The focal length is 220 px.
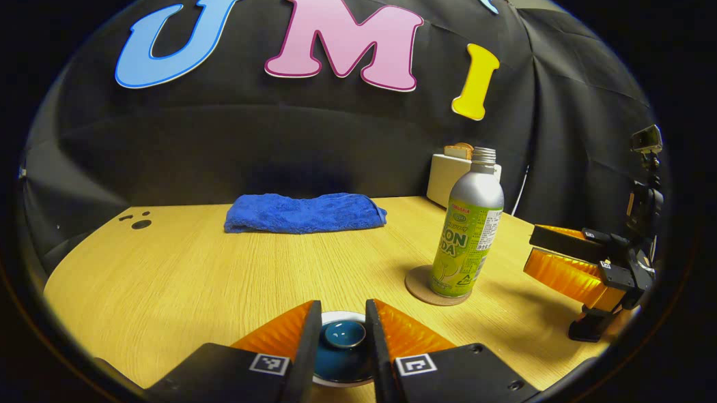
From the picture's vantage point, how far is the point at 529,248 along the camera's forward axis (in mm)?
375

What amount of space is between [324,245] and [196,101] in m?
0.443

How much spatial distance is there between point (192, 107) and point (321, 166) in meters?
0.360

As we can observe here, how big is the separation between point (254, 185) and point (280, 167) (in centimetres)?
8.3

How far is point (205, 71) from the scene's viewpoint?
0.300m

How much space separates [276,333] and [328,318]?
4.8cm

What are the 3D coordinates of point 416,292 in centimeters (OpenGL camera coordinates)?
(7.1, -12.6, -24.2)

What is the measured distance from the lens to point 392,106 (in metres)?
0.489

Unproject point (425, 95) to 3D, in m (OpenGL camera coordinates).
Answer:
(0.175, 0.312, -0.494)

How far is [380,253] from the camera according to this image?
343mm

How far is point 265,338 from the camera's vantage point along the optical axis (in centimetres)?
8.1

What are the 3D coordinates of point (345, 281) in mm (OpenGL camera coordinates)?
(-15, -116, -264)

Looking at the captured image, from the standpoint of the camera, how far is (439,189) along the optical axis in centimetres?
61.0

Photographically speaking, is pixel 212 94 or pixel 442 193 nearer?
pixel 212 94

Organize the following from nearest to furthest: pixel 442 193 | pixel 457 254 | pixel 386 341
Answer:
pixel 386 341 < pixel 457 254 < pixel 442 193

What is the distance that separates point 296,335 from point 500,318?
0.800 feet

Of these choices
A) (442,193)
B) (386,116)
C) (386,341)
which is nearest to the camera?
(386,341)

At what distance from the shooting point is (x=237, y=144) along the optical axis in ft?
1.397

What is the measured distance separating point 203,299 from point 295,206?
1.013ft

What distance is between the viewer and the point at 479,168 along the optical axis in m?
0.197

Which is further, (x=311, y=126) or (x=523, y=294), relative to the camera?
(x=311, y=126)

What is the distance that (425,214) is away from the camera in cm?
54.5

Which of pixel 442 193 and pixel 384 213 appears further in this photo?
pixel 442 193
